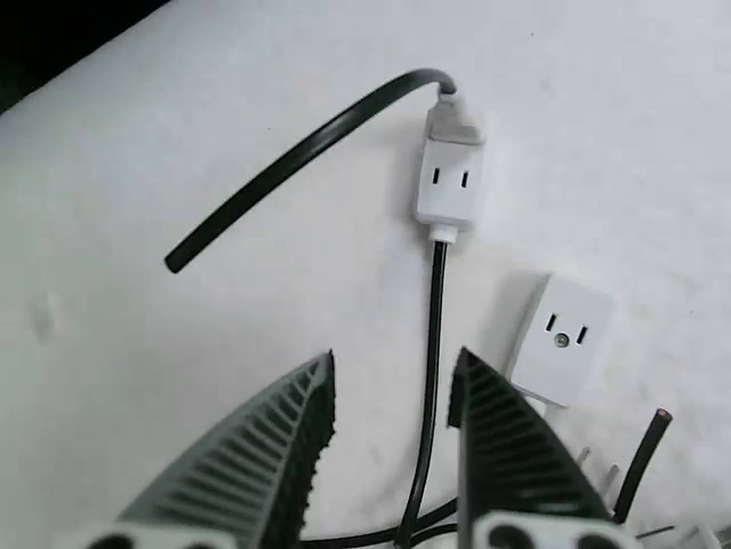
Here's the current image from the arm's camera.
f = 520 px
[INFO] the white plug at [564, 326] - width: 2.8 cm
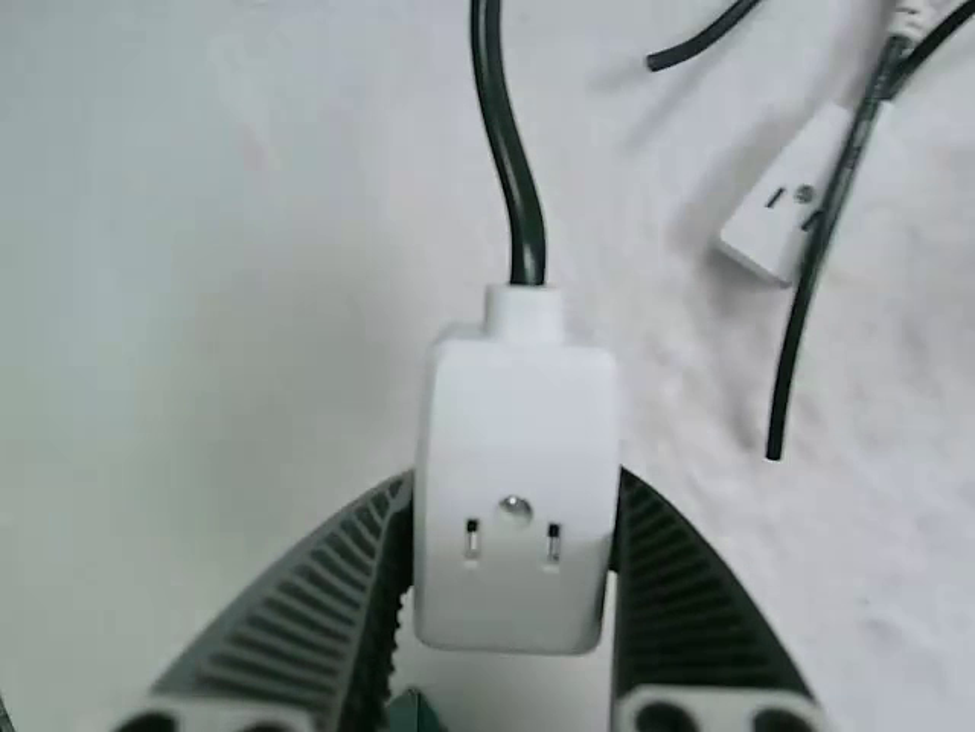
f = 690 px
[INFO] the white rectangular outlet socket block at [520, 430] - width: 3.1 cm
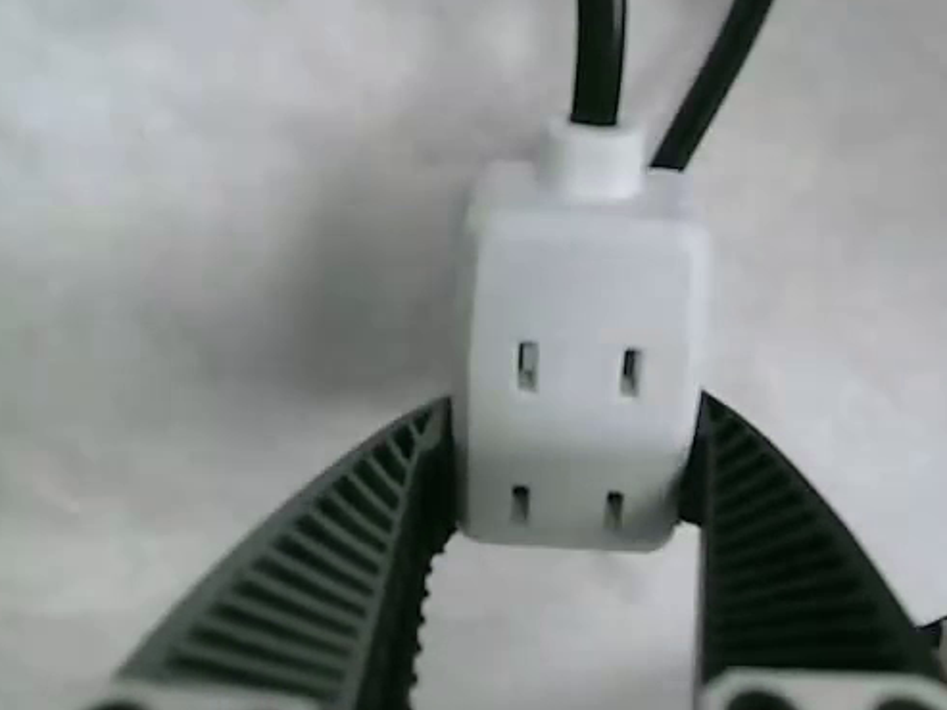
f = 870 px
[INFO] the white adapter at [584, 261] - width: 2.8 cm
